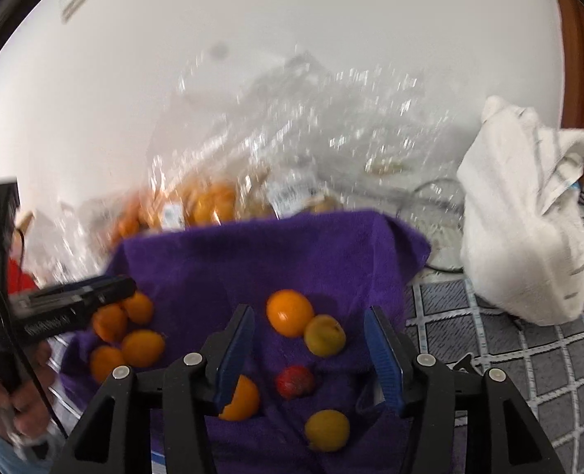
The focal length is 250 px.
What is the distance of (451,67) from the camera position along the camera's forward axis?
0.750 ft

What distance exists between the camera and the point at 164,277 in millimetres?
264

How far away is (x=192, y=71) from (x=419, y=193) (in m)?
0.343

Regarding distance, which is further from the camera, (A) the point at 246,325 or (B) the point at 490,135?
(B) the point at 490,135

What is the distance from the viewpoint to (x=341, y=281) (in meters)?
0.198

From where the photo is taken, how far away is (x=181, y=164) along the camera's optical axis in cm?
33.7

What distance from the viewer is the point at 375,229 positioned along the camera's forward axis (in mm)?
192

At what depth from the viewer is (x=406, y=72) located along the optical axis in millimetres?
252

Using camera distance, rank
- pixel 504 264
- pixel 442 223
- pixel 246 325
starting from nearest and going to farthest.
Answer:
pixel 246 325, pixel 504 264, pixel 442 223

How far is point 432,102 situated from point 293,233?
255 millimetres

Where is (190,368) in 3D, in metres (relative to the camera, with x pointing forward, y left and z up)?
(0.068, 0.033, -0.041)

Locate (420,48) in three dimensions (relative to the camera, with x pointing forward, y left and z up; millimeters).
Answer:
(224, -156, 243)

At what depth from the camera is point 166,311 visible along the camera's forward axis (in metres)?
0.226

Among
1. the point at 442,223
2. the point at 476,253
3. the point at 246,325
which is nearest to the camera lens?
the point at 246,325

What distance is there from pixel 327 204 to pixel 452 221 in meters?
0.130

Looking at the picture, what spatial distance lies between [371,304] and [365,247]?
0.053m

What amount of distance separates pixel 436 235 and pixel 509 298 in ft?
0.343

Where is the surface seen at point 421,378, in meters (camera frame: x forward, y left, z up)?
(0.063, -0.040, -0.045)

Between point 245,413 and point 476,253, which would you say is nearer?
point 245,413

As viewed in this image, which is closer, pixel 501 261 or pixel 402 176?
pixel 501 261

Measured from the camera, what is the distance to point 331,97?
249 mm

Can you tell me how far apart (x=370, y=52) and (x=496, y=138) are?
0.195 meters

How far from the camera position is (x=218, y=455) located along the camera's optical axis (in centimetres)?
11.6
